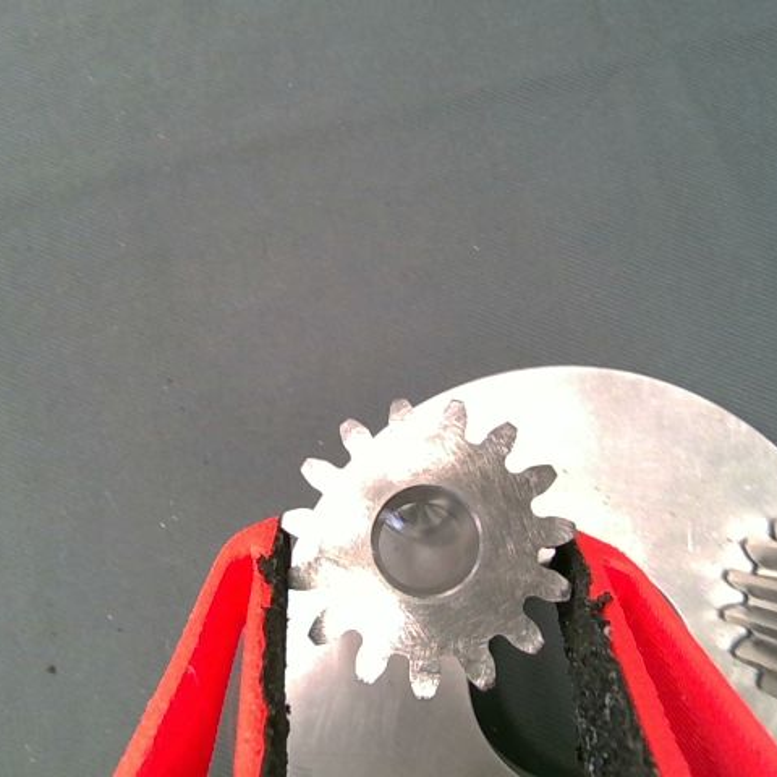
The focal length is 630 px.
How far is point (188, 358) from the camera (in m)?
0.151
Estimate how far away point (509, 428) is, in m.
0.089
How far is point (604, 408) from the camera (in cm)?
14.5
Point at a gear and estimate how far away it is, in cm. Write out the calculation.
Location: (450, 518)
Edges: (294, 567), (572, 524)
Size in pixels = sqrt((572 - 294)^2 + (567 - 524)^2) = 281 px
True size: about 3.9 cm
Depth = focal length * true size / size in pixels = 630 * 3.9 / 281 = 8.7 cm
